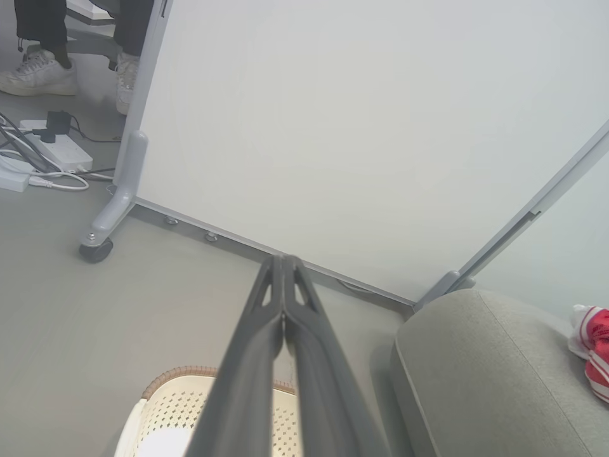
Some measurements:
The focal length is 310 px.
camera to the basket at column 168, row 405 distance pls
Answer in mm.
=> approximately 409 mm
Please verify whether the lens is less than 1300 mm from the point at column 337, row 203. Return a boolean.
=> true
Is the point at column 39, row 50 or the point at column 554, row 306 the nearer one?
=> the point at column 39, row 50
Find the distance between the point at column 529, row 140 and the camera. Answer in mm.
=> approximately 717 mm
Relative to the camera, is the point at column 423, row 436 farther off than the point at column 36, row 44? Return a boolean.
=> false
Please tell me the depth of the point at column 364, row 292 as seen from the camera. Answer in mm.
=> approximately 1000 mm
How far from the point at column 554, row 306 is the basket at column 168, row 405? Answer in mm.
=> approximately 1260 mm
